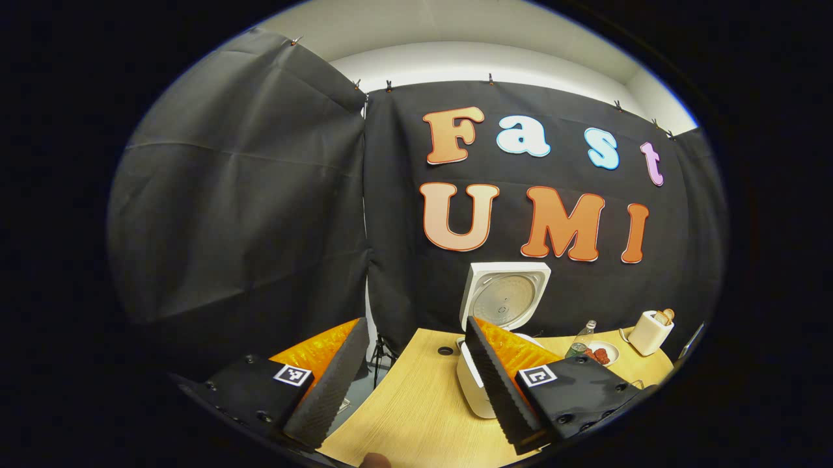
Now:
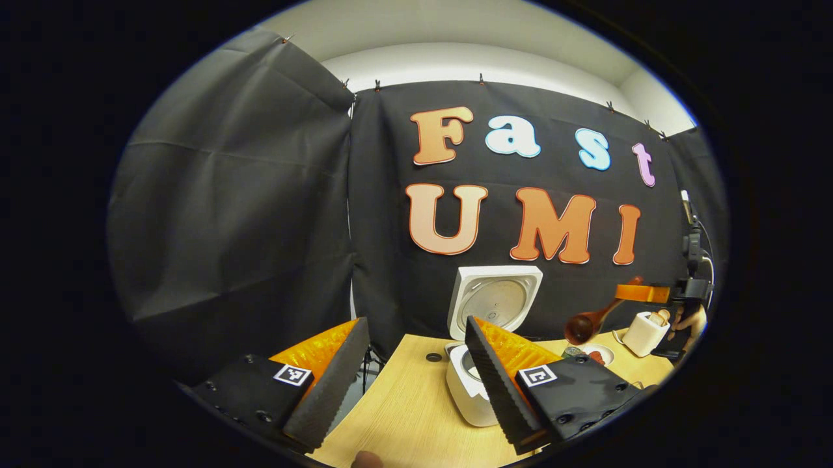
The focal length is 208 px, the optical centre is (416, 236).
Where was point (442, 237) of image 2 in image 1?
[455, 234]
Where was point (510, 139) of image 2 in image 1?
[521, 139]
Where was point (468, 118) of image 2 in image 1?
[479, 118]
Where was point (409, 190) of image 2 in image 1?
[422, 188]
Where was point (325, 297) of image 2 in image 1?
[342, 292]
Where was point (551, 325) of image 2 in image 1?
[559, 321]
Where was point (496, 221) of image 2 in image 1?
[508, 219]
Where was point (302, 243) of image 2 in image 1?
[321, 240]
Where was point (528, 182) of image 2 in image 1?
[538, 181]
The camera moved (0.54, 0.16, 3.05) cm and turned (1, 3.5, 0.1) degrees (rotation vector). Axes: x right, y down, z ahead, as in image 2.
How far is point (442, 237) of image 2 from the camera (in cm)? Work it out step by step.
Match in image 1: (455, 234)
Lens distortion: small
Corrected for the turn = (455, 234) rotated by (-1, -3.5, -0.1) degrees = (442, 238)
Shift in y = 238 - 237 = 1 px, too small to triangulate
Depth: about 81.4 cm
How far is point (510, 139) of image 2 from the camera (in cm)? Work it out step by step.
Match in image 1: (521, 139)
Lens distortion: too large to triangulate
Depth: about 69.7 cm
